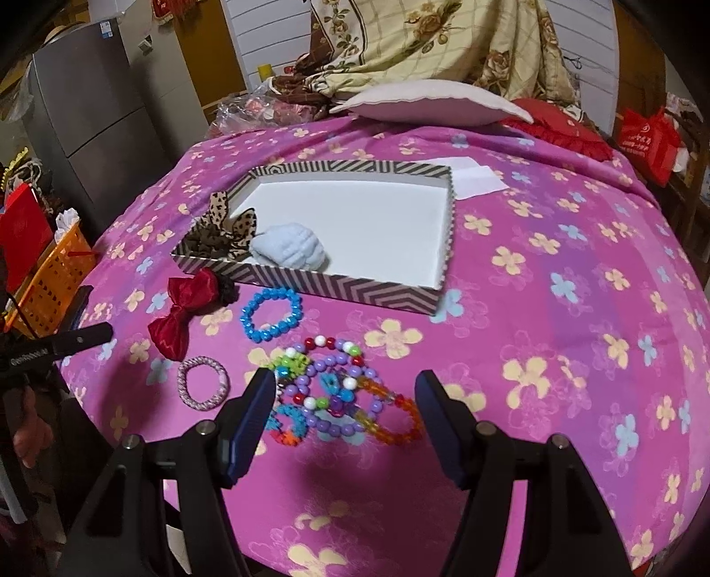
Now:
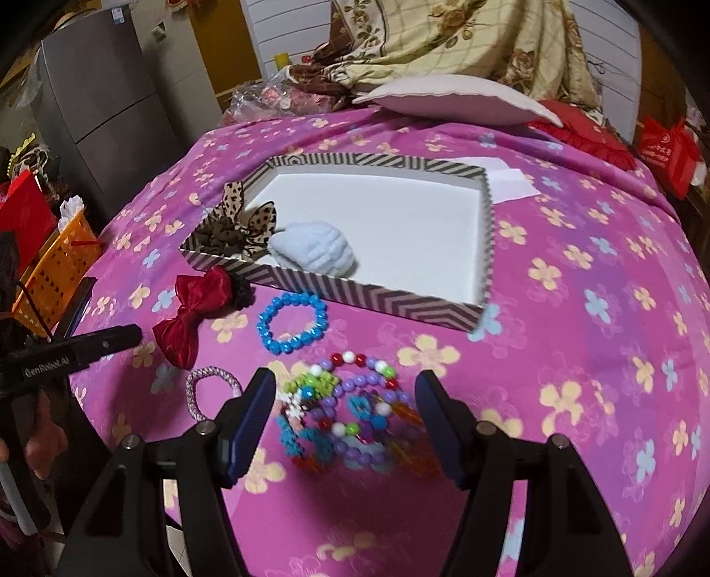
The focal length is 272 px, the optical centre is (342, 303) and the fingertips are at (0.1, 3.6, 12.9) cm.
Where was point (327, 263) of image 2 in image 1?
[300, 259]
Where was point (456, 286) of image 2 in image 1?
[421, 276]
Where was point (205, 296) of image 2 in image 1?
[194, 295]
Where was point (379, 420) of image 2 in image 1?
[346, 394]
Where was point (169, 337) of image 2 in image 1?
[162, 333]
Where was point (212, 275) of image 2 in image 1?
[200, 276]
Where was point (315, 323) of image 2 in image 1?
[291, 313]
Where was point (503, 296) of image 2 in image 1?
[465, 281]
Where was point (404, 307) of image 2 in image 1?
[368, 294]
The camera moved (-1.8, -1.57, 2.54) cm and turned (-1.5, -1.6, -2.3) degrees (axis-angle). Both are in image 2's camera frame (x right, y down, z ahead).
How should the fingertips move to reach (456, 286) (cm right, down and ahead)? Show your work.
In image 1: (421, 276)
Lens distortion: too large to triangulate
Estimated depth ~ 22.7 cm
Right of the camera ~ 10.2 cm
Down from the camera ~ -1.5 cm
Offset = (right, down, depth) - fingertips = (10.2, -1.5, 22.7) - (0.1, 3.6, 12.9) = (10.1, -5.1, 9.8) cm
Is that point where the fingertips would close? no
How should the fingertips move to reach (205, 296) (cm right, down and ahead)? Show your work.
In image 1: (194, 295)
Lens distortion: too large to triangulate
Estimated depth ~ 24.5 cm
Right of the camera ~ -13.6 cm
Down from the camera ~ -0.7 cm
Offset = (right, down, depth) - fingertips = (-13.6, -0.7, 24.5) - (0.1, 3.6, 12.9) = (-13.7, -4.3, 11.6) cm
Is that point where the fingertips would close? no
